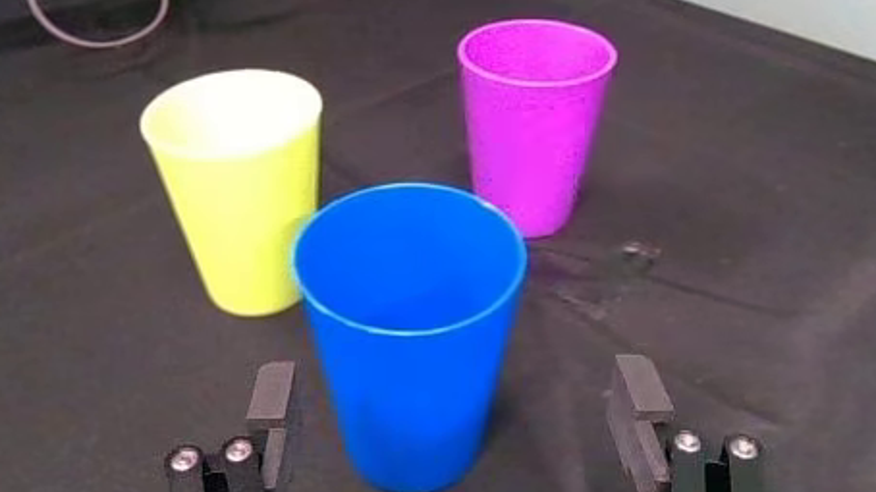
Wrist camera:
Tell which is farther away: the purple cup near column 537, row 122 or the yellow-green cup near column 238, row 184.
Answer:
The purple cup.
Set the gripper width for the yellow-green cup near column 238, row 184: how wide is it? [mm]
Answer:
~54 mm.
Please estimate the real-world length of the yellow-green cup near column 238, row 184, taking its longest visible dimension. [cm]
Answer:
~9.6 cm.
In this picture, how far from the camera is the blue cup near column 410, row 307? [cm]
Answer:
~25.8 cm.
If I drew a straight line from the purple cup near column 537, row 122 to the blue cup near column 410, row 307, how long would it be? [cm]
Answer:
~9.3 cm.
